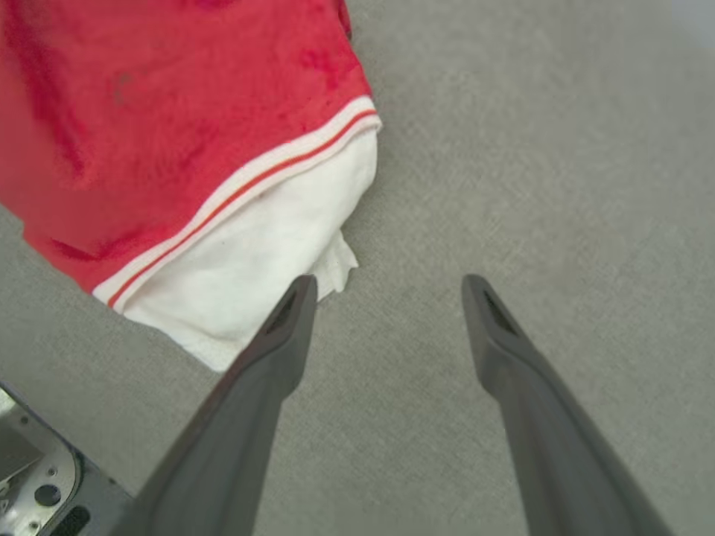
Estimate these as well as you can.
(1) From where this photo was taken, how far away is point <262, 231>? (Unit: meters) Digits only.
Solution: 0.176
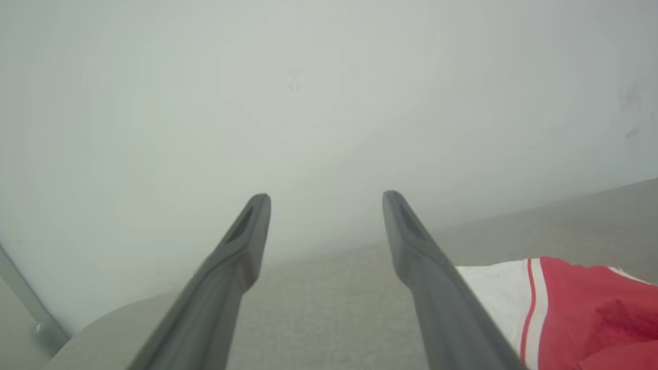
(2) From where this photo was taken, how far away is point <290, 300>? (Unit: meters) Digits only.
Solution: 0.367
